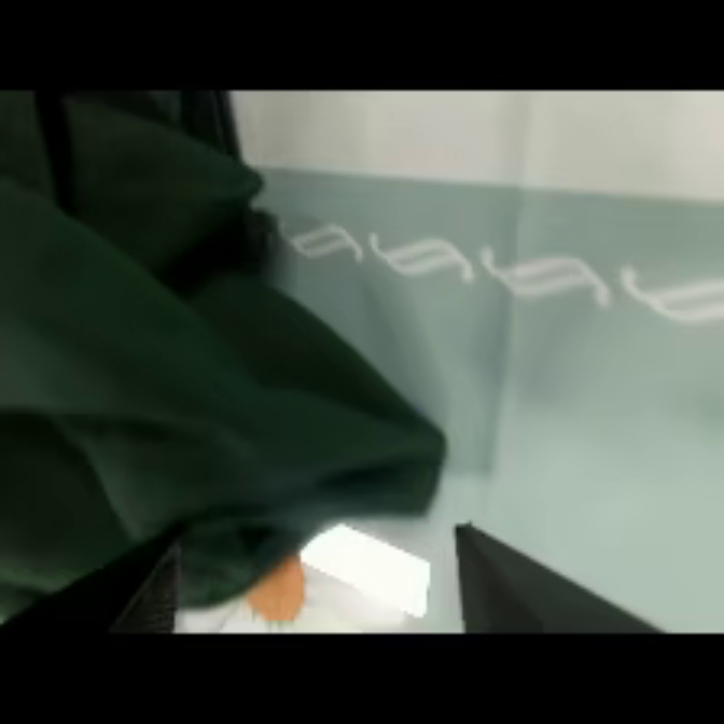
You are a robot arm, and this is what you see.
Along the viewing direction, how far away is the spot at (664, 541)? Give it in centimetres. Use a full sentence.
From the lens, the spot at (664, 541) is about 16.4cm away.
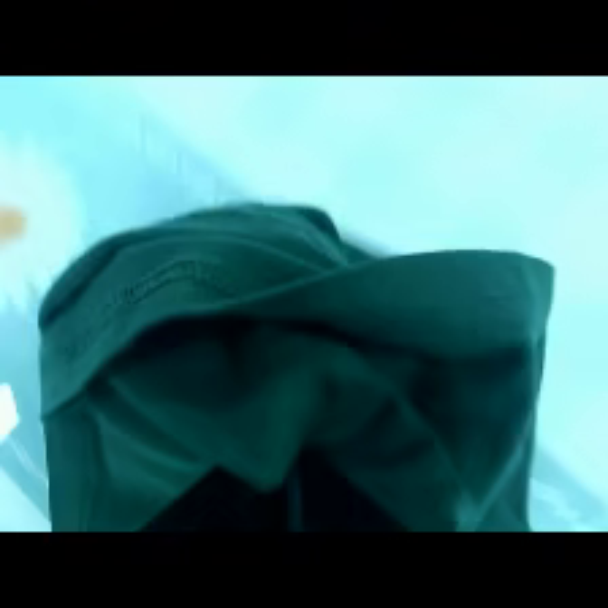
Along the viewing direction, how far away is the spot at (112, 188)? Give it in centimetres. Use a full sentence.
From the lens, the spot at (112, 188) is about 40.7cm away.
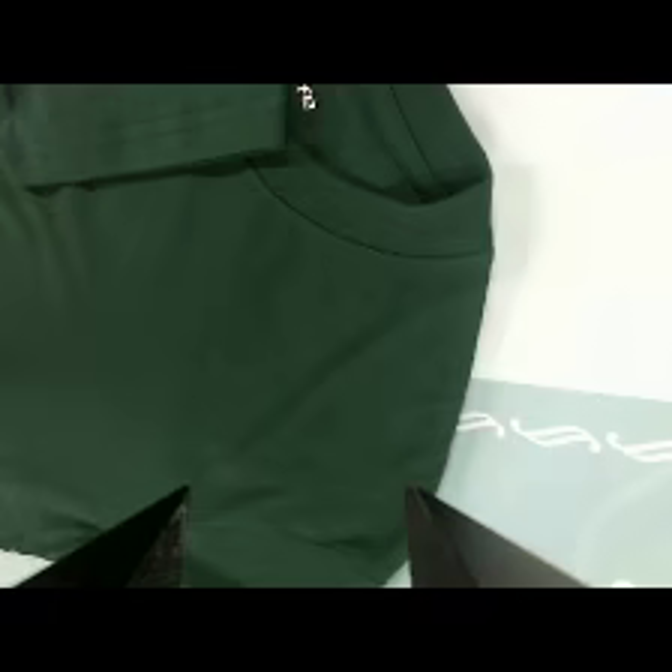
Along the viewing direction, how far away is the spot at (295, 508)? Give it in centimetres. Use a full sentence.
From the lens, the spot at (295, 508) is about 34.0cm away.
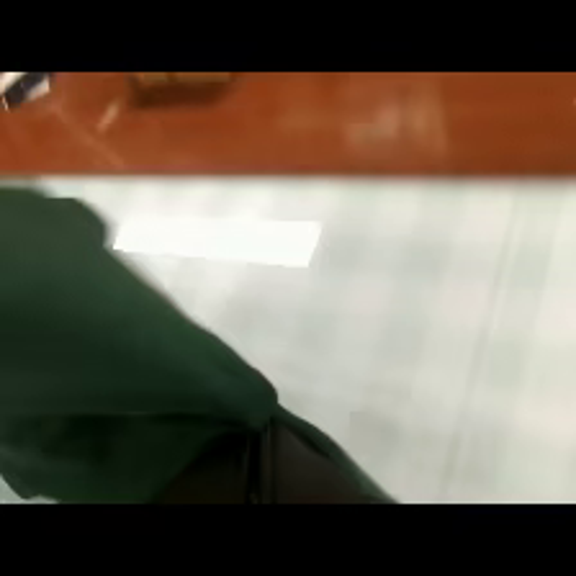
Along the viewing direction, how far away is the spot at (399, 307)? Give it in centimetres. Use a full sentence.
From the lens, the spot at (399, 307) is about 49.8cm away.
